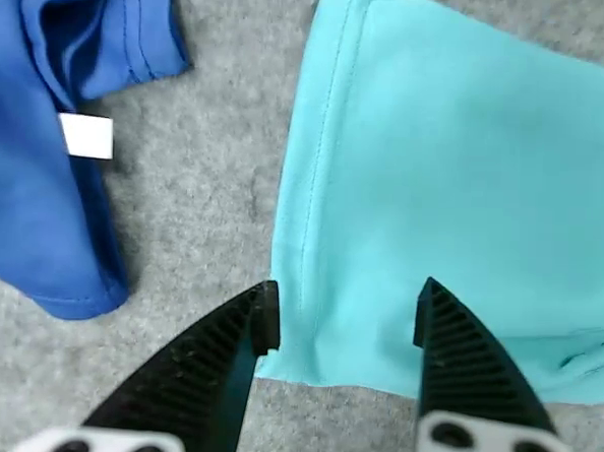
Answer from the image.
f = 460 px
- Do you think the spot at pixel [340, 119] or the spot at pixel [253, 299] is closer to the camera?
= spot at pixel [253, 299]
- Do you think the spot at pixel [16, 16] or the spot at pixel [442, 177] is closer to the camera?
= spot at pixel [16, 16]
- the depth at the spot at pixel [118, 137] (m)?
= 0.177
